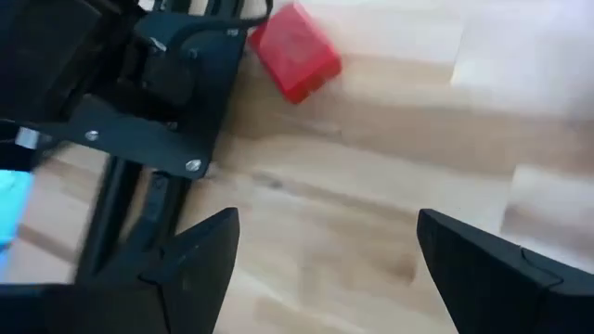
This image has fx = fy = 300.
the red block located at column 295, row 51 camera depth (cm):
20
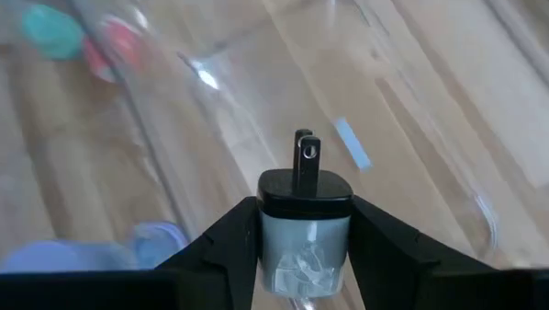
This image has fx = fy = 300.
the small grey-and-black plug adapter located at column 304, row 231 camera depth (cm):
9
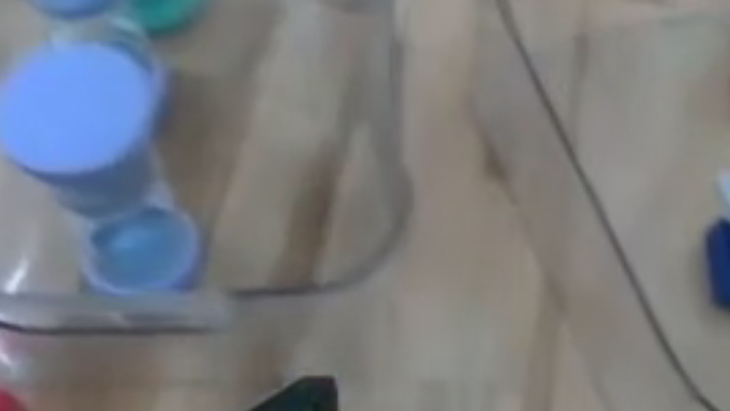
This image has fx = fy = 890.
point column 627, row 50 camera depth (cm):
41
